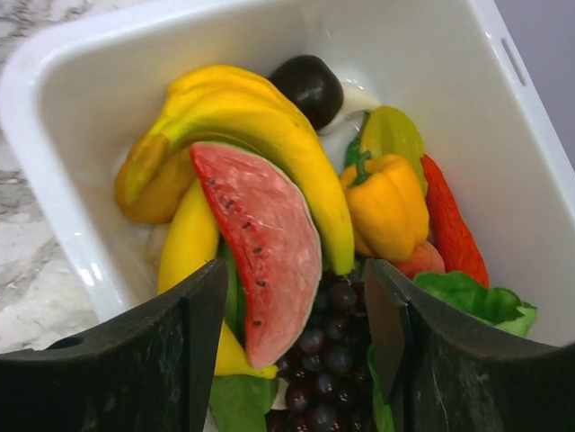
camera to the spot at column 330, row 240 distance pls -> ~26.8 cm
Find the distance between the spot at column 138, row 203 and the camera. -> ~28.4 cm
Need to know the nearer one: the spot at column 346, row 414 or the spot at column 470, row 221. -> The spot at column 346, row 414
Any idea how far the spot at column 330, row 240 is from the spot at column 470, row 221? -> ~17.0 cm
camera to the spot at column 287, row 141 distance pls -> ~25.8 cm
